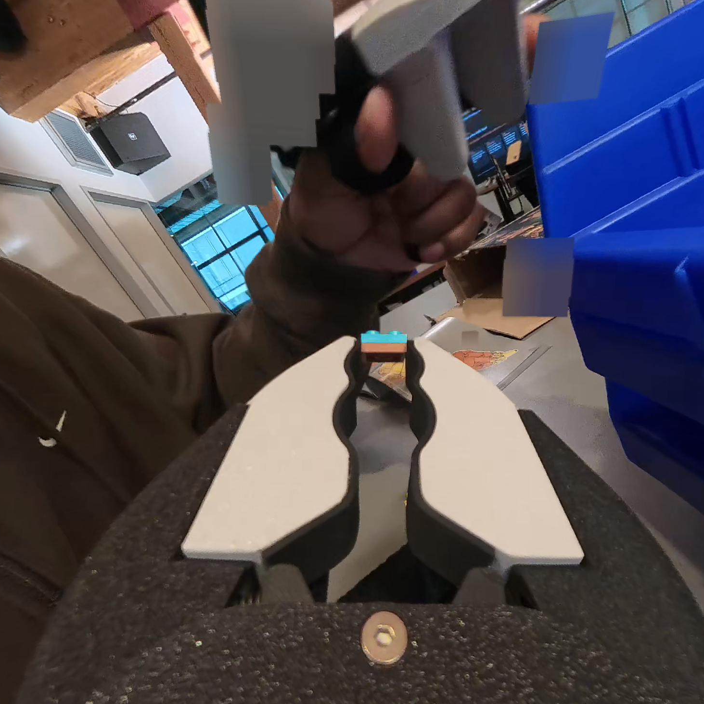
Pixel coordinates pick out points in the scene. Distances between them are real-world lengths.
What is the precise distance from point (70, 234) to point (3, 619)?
357.5 cm

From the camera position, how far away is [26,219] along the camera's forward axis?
9.099 ft

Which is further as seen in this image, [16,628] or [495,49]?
[16,628]

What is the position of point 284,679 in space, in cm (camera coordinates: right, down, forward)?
(-0.8, 3.9, 4.5)

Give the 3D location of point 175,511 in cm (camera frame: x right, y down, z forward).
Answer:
(-3.1, 2.9, 7.1)

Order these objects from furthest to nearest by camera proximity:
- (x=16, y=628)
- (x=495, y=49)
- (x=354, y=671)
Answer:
(x=16, y=628) > (x=495, y=49) > (x=354, y=671)

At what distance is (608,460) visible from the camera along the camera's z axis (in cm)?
20.1

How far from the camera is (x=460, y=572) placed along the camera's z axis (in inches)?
2.66

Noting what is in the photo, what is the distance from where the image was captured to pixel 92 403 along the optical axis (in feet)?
1.003

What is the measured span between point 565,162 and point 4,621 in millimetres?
293

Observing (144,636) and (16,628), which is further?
(16,628)

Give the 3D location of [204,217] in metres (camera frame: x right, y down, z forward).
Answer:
(-1.821, -1.692, 5.202)

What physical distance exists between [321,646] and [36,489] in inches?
9.98

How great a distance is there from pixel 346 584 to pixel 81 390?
0.237 meters

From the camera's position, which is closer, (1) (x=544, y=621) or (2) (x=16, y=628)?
(1) (x=544, y=621)

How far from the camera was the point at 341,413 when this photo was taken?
0.096 metres

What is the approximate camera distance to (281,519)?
0.068m

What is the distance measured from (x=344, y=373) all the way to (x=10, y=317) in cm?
29.8

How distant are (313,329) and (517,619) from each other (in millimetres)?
237

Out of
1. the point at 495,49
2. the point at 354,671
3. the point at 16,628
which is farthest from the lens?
the point at 16,628

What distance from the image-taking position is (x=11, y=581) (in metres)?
0.189

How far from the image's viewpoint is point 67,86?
117.94 inches

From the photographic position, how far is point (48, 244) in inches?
111.26
